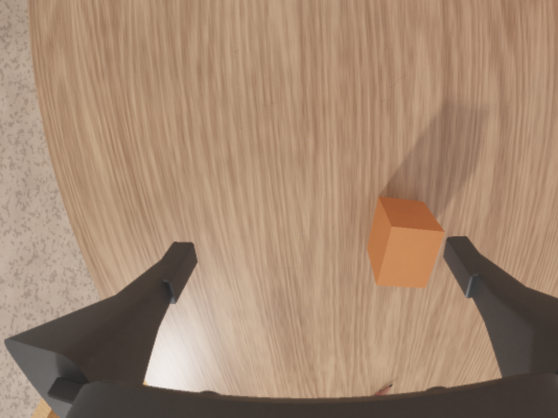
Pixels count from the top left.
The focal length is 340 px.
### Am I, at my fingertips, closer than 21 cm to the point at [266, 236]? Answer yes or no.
yes

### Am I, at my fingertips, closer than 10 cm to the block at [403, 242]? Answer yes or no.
yes

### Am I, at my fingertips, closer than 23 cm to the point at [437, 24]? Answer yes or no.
yes

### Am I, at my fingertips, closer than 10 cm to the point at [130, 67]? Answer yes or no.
no

